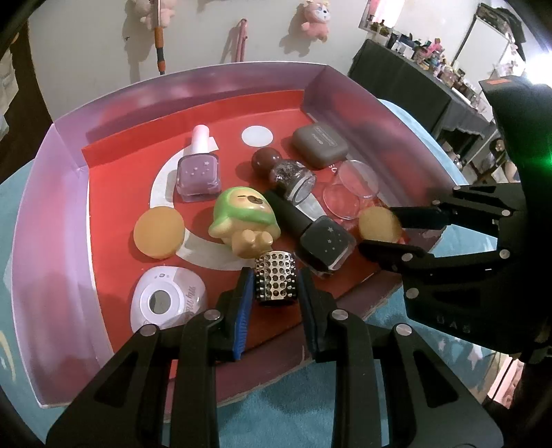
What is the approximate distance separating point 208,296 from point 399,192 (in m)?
0.194

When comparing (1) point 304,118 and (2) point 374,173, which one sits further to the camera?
(1) point 304,118

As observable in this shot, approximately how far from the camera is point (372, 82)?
98.2 cm

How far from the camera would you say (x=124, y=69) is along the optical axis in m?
0.608

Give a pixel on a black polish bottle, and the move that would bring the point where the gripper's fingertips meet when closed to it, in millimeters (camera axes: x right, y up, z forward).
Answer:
(321, 241), offset (32, 21, 8)

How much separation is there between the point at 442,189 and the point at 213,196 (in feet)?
0.647

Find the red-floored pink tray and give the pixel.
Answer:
(41, 193)

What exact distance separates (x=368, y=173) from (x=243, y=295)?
0.135m

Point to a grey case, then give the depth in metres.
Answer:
[319,145], 0.188 metres

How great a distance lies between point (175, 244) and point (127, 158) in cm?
11.9

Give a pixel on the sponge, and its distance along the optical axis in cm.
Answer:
(380,224), 15.4 cm

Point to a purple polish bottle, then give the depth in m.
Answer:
[198, 169], 0.151 m

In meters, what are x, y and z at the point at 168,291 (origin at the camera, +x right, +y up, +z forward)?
(-0.056, -0.037, 0.099)

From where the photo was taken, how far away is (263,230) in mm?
126

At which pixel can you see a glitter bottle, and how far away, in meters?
[286, 174], 0.157 meters

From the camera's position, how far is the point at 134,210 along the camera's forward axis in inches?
5.75

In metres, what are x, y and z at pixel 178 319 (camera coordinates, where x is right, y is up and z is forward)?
(-0.048, -0.050, 0.091)

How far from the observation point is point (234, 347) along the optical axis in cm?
6.5

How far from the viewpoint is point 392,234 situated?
5.83 inches

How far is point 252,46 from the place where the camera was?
0.779 meters

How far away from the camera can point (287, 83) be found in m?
0.210

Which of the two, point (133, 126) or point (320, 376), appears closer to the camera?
point (320, 376)

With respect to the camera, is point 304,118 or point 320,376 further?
point 304,118
